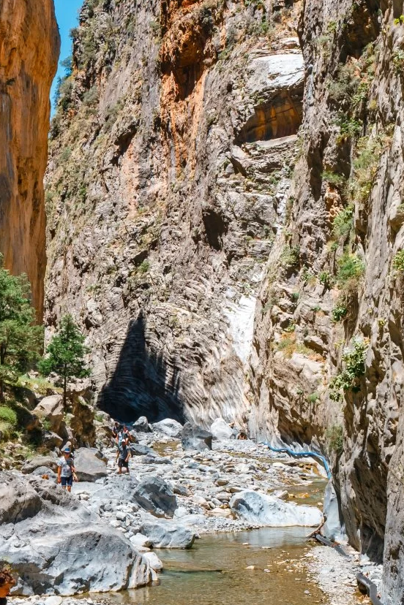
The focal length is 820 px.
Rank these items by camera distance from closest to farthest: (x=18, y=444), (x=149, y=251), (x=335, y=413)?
(x=335, y=413) → (x=18, y=444) → (x=149, y=251)

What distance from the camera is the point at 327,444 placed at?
15.4 metres

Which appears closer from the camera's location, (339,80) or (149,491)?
(149,491)

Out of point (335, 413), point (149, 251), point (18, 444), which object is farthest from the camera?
point (149, 251)

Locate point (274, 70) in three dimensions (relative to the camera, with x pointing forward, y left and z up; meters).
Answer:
(35.77, -3.13, 10.16)

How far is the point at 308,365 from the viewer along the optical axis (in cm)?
2485

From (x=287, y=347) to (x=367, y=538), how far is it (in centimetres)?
1432

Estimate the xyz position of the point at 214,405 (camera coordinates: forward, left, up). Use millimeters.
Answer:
(35895, -540, -4460)

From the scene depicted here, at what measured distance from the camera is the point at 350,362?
1261 cm

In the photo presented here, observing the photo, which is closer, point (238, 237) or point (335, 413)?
point (335, 413)

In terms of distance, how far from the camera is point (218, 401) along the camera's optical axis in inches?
1402

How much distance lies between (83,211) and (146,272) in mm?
14829

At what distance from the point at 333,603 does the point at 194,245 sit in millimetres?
31281

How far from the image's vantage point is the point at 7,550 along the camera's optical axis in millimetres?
11103

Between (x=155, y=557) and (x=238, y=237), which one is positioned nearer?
(x=155, y=557)

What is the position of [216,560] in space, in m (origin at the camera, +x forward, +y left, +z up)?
(13.51, -0.23, -4.20)

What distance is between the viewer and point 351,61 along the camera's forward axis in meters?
21.2

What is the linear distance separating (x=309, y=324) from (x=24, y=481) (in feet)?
45.5

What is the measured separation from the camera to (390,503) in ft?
33.8

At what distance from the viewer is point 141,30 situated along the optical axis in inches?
2172

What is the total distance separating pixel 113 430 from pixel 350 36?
17.5 m

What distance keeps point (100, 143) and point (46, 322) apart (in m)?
14.7

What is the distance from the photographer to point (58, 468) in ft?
62.0
